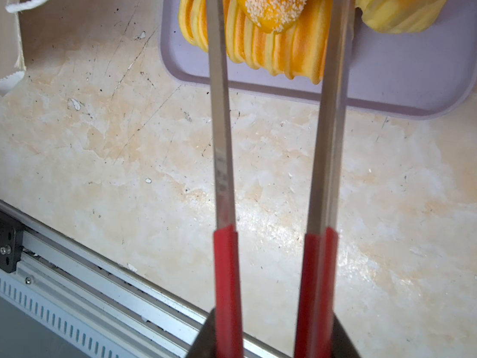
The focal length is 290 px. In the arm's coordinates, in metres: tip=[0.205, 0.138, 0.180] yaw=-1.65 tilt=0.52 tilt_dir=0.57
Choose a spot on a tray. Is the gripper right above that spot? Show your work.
Tray: pixel (415, 73)
Spot straight below the gripper: (267, 329)
Error right in the picture ≈ 0.064 m
Error up in the picture ≈ 0.107 m
Picture right, in the arm's axes = (cos(yaw), sin(yaw)) = (cos(-1.65), sin(-1.65)) = (-0.079, -0.997)
Picture up, in the arm's axes = (-sin(yaw), cos(yaw)) = (0.997, -0.079)
Move = error right × picture right + error up × picture up = 0.064 × (-0.079, -0.997) + 0.107 × (0.997, -0.079) = (0.102, -0.072) m
Target = tip + move = (0.205, 0.138) + (0.102, -0.072) = (0.307, 0.066) m
Distance to move = √(0.102² + (-0.072)²) = 0.125 m
Lined up (within 0.02 m)? 0.125 ≥ 0.02, so no
